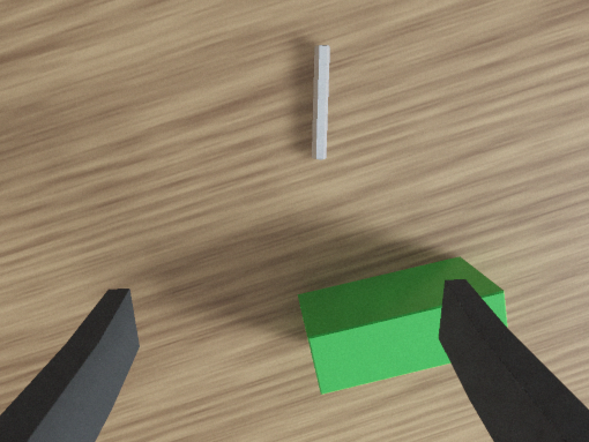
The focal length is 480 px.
- Please estimate how far the block located at <385, 323> lies from the surface at <575, 319>. Use a full sentence.
- Going straight from the block located at <385, 323> to the surface at <575, 319> covers 126 mm.
- How far does the block located at <385, 323> lie from the point of view of this shot? Use a full sentence.
- The picture puts the block located at <385, 323> at a depth of 193 mm.
- How far does the surface at <204, 261> lie from the point of view of this shot? Use a full sentence.
- Seen from the camera, the surface at <204, 261> lies at a depth of 226 mm.
- i need the depth for the surface at <220, 76>
Use a full sentence.
- In this image, the depth of the surface at <220, 76> is roughly 205 mm.
- 500 mm: is the surface at <575, 319> farther than that from the camera? Answer yes or no.
- no
- From where this photo was taken, how far away is the surface at <445, 195>? Use a full sentence.
- The depth of the surface at <445, 195> is 228 mm.
